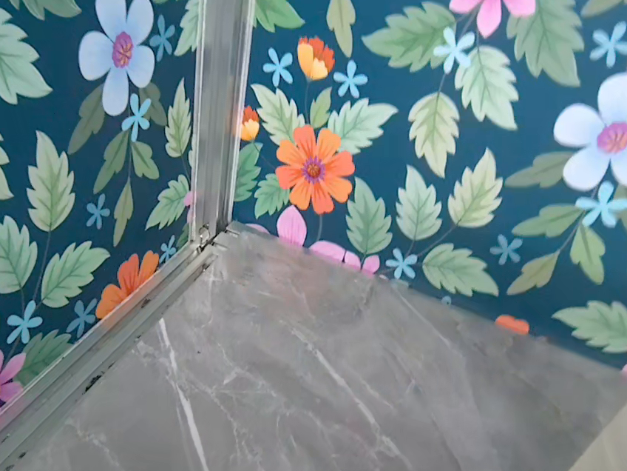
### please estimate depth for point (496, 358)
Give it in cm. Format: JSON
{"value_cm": 45}

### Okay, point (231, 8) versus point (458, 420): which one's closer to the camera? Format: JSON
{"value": "point (458, 420)"}

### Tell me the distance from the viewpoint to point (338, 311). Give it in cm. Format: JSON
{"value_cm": 46}

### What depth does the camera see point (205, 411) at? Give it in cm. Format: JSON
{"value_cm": 34}

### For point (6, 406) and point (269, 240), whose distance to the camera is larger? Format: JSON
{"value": "point (269, 240)"}

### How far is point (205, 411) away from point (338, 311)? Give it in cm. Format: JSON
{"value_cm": 16}

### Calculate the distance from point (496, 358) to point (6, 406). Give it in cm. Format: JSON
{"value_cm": 41}

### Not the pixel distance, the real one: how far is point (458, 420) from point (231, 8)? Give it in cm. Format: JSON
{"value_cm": 38}

